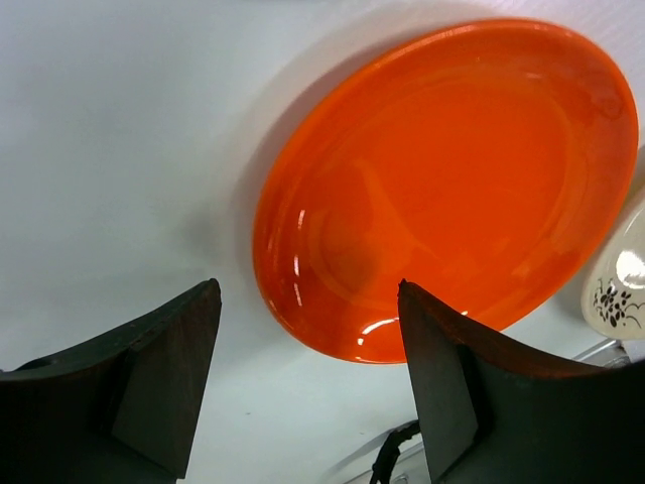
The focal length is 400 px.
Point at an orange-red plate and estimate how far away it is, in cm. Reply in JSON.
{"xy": [465, 168], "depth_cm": 15.0}
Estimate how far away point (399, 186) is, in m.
0.148
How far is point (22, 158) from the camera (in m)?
0.118
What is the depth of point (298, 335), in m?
0.165
